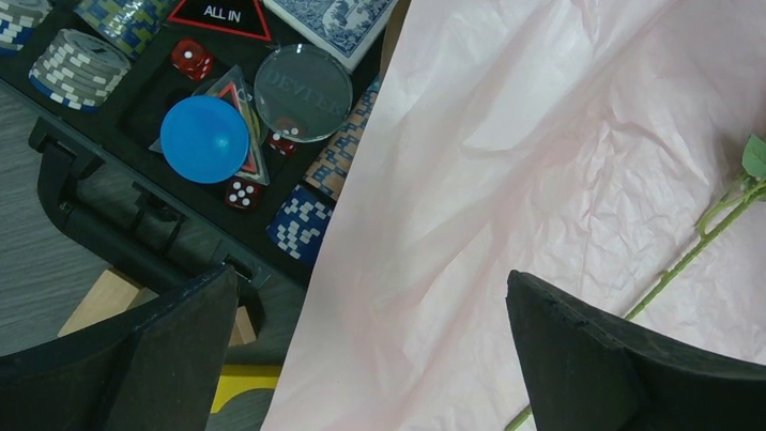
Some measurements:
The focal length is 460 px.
How much does the wrist need to advance for the fingertips to be even with the wooden block near column 112, row 295? Answer: 6.7 cm
What left-right shift would put the TCP in line with the yellow block near column 241, row 379? Answer: left 8.6 cm
In this image, is the black case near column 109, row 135 less than 30 cm from the tips of the fingers? True or false? Answer: true
